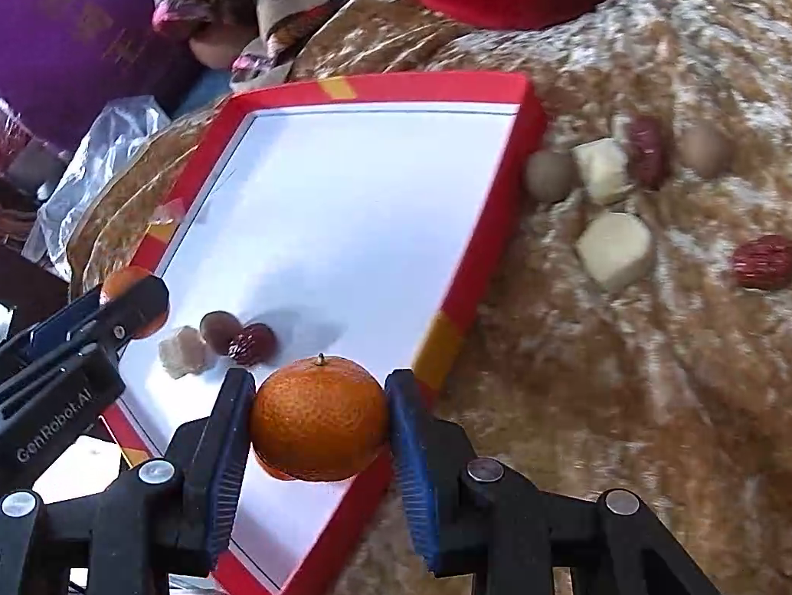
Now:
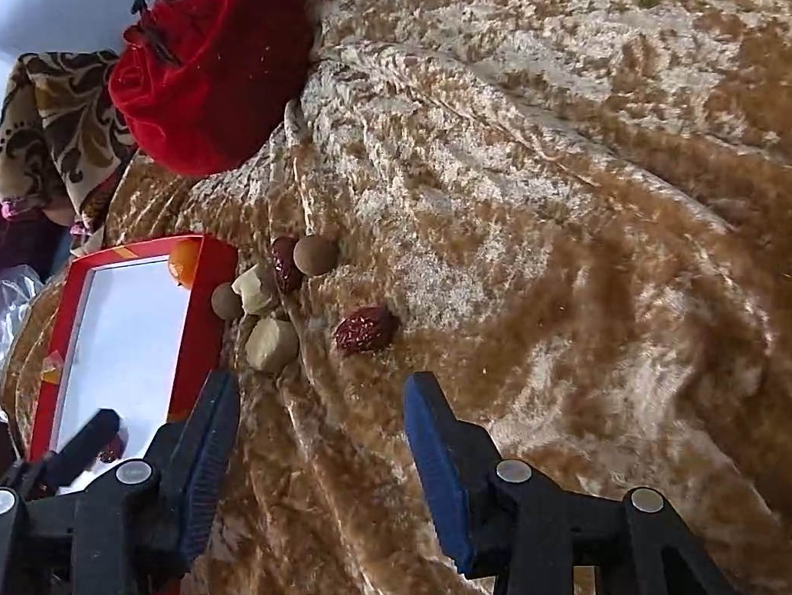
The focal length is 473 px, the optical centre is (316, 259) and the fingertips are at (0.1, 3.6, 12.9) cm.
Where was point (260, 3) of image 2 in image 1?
out of view
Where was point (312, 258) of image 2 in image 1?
[699, 153]
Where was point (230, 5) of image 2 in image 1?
out of view
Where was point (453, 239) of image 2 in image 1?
out of view
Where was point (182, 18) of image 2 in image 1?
out of view
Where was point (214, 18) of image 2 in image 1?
out of view
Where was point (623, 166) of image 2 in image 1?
out of view
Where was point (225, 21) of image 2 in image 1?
out of view
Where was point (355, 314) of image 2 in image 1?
[759, 238]
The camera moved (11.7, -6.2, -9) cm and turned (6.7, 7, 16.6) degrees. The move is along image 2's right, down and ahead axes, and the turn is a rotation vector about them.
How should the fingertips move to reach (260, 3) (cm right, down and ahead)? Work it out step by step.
Match in image 1: out of view, so can't triangulate
Depth ≈ 28.1 cm
Right of the camera ≈ -3.8 cm
Down from the camera ≈ -17.1 cm
From the fingertips = (right, down, depth) - fingertips = (-3.8, -17.1, 28.1) - (0.1, 3.6, 12.9) = (-3.9, -20.7, 15.2) cm
If I closed now, would that point be between the fingertips? no
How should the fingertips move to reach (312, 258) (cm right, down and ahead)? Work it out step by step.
Match in image 1: (699, 153)
Lens distortion: too large to triangulate
Depth ≈ 24.1 cm
Right of the camera = (x - centre x) * depth / focal length = (312 - 316) * 24.1 / 473 = -0.2 cm
Down from the camera = (y - centre y) * depth / focal length = (258 - 259) * 24.1 / 473 = -0.1 cm
From the fingertips = (right, down, depth) - fingertips = (-0.2, -0.1, 24.1) - (0.1, 3.6, 12.9) = (-0.3, -3.7, 11.2) cm
If I closed now, would that point be between the fingertips? no
